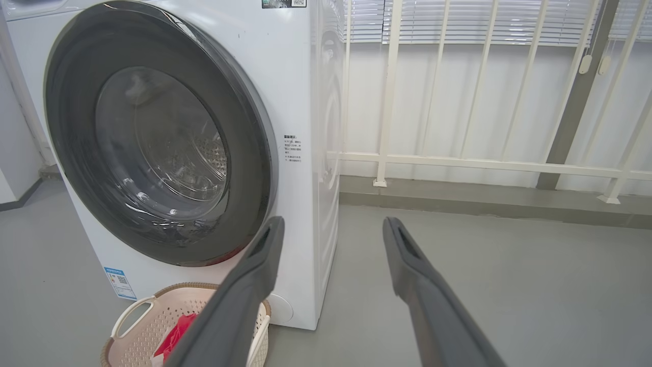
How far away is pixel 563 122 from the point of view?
1226mm

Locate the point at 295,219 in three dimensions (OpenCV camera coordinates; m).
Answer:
(-0.059, 0.032, 0.514)

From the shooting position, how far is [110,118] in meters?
0.522

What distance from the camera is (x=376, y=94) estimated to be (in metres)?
1.335

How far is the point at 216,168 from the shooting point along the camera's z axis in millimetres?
524

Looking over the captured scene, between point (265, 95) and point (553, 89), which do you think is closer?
point (265, 95)

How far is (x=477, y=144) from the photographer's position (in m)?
1.348

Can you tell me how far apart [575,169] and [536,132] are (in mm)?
281

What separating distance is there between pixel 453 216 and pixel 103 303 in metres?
1.473

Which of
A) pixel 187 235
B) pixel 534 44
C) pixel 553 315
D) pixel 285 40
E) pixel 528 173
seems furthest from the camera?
pixel 528 173

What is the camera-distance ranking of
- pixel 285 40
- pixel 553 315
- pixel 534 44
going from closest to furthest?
pixel 285 40
pixel 553 315
pixel 534 44

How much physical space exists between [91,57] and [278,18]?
0.339 m

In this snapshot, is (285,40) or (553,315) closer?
(285,40)

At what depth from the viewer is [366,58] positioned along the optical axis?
1.278 metres

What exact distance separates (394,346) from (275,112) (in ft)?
2.051

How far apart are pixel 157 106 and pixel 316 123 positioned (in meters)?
0.317

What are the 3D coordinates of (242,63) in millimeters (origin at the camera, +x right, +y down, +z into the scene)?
(-136, -232, 409)

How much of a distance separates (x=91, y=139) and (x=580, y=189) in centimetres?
214.8

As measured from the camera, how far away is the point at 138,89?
47.1 centimetres

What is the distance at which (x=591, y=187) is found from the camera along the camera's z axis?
1.341 m

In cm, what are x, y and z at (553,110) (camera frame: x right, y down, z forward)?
(117.0, -47.4, 122.3)

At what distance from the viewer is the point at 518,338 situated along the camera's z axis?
650 mm

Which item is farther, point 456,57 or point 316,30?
point 456,57
